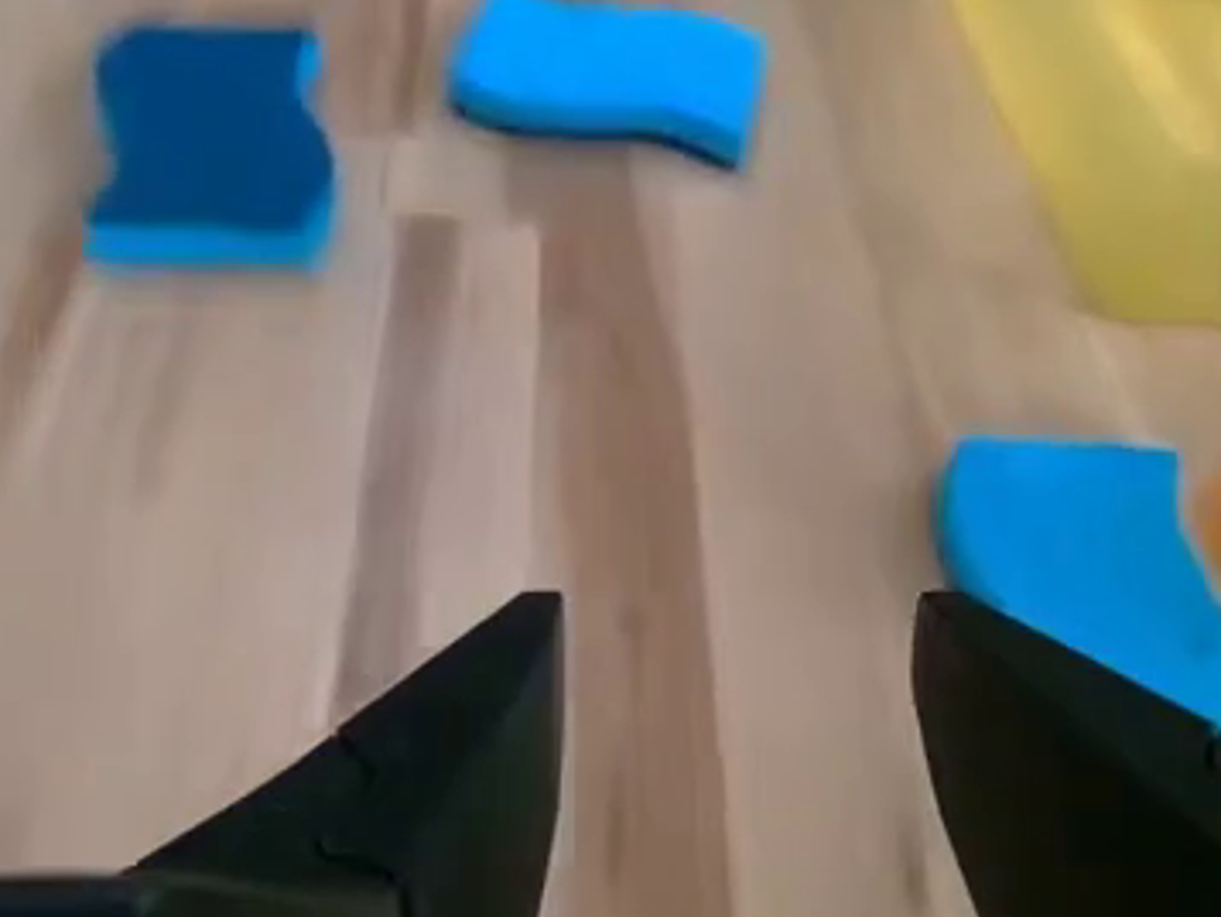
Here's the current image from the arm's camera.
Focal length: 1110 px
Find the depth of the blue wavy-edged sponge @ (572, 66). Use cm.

approximately 39.2 centimeters

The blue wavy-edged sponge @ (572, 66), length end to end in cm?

approximately 10.8 centimeters

